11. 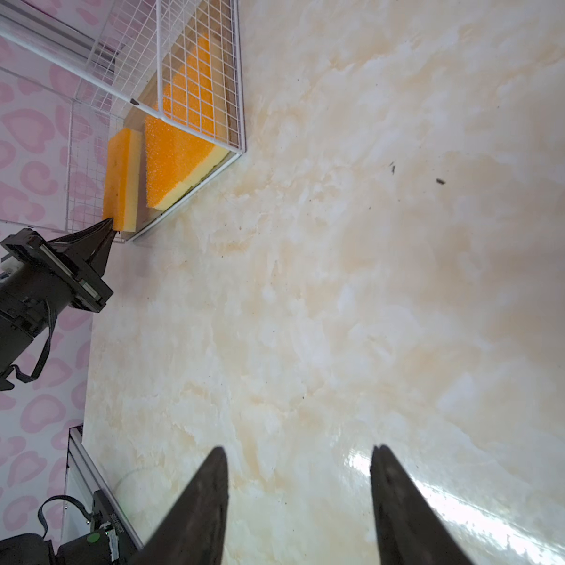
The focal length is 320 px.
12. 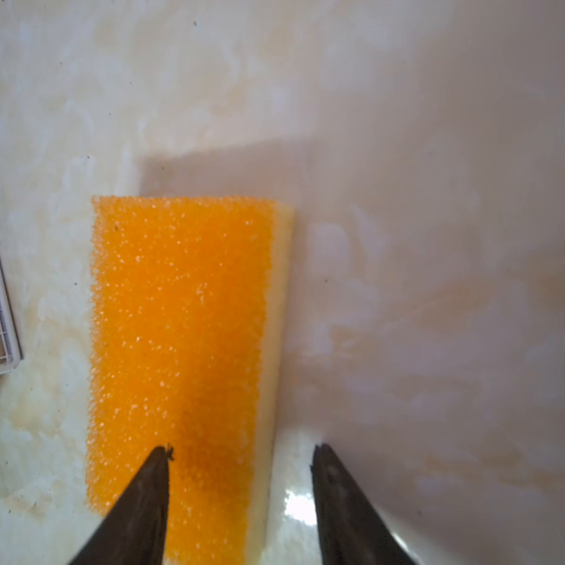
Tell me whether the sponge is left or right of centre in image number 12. left
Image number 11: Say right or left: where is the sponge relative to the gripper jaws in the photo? left
